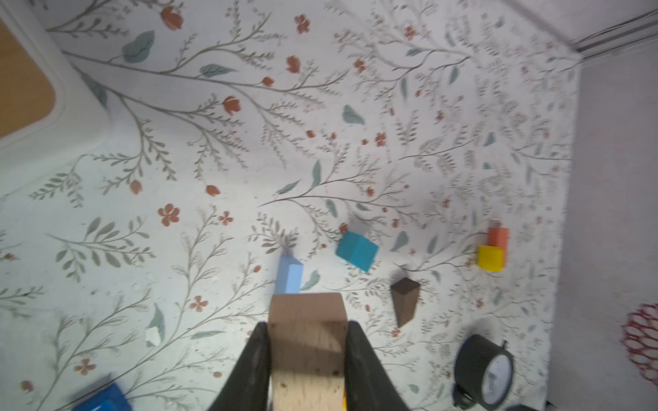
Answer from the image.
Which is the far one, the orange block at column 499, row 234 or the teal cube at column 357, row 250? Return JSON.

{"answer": "orange block"}

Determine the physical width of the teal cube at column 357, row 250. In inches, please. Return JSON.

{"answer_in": 1.5}

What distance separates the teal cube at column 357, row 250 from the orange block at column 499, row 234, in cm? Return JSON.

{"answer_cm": 28.1}

